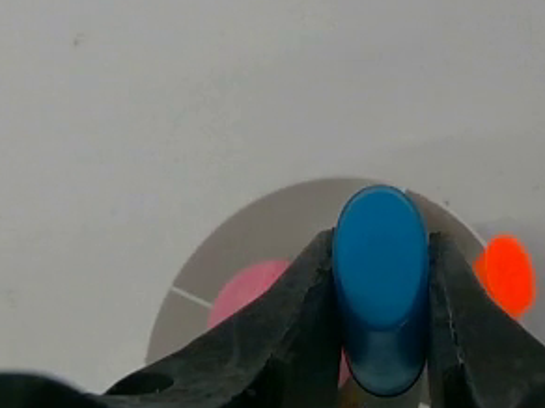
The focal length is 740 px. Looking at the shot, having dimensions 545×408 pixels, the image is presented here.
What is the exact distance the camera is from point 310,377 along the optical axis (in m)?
0.080

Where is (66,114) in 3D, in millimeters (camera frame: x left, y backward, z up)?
(127, -489, 57)

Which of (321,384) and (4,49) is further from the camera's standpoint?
(4,49)

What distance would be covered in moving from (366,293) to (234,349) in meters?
0.031

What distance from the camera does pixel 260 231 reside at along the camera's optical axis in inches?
12.45

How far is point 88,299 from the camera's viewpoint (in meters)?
0.435

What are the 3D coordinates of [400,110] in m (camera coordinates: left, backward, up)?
(-0.071, -0.402, 0.052)

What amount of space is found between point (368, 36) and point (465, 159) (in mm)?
101

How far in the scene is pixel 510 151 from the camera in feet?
1.215

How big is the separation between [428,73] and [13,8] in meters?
0.303

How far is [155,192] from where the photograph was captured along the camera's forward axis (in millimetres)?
443

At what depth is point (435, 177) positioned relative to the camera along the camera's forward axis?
381 millimetres

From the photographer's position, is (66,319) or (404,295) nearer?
(404,295)

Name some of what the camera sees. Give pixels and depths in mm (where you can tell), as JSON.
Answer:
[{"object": "round white tub", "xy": [269, 230], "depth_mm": 317}, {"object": "pink cylinder", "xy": [243, 295]}]

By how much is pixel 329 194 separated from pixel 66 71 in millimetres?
263

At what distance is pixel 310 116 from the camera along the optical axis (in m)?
0.423

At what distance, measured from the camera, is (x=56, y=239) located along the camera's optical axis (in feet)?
1.502

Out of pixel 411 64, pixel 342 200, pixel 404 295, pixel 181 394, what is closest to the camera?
pixel 181 394
